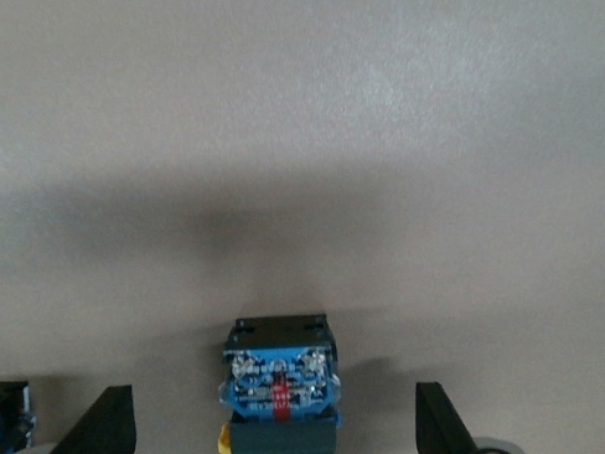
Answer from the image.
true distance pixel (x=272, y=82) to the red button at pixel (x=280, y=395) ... 100 mm
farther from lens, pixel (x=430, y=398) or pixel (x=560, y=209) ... pixel (x=560, y=209)
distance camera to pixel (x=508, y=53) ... 156 mm
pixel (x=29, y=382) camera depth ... 175 mm
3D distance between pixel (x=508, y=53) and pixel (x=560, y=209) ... 56 mm
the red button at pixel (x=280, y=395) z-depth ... 149 mm
